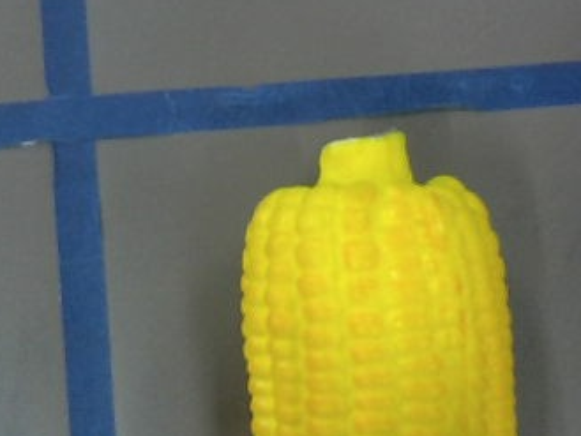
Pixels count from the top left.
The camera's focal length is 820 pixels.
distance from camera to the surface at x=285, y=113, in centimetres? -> 18.8 centimetres
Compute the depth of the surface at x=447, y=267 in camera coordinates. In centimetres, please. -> 15.1 centimetres
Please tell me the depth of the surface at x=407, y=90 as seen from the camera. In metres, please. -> 0.189 metres
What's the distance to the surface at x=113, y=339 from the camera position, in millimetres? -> 184 millimetres
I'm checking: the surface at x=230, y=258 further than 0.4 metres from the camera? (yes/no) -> no
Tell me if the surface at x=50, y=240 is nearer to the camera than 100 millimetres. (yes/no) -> no
